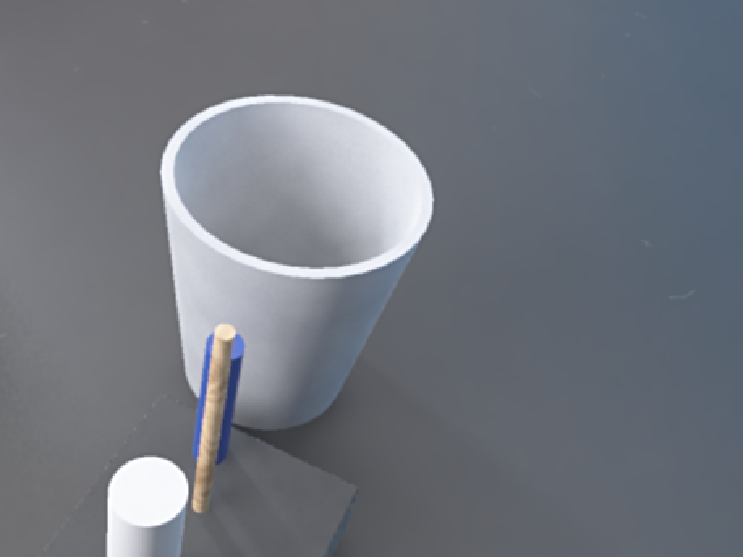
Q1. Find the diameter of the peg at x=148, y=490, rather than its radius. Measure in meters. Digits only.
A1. 0.016

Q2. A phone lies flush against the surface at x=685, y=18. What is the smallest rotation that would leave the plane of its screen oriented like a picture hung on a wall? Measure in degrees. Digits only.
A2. 90

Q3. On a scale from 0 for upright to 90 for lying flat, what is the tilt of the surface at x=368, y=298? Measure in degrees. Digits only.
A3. 8

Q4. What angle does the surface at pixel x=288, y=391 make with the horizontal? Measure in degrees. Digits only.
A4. 82

